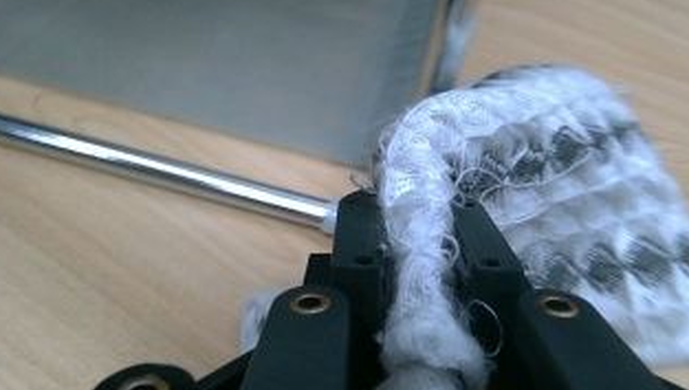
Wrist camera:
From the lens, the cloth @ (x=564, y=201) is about 131 mm away.
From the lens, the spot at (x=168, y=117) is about 193 mm away.
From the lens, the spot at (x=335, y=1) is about 270 mm away.
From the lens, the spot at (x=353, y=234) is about 89 mm away.
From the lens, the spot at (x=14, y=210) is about 157 mm away.
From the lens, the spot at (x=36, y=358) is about 128 mm away.
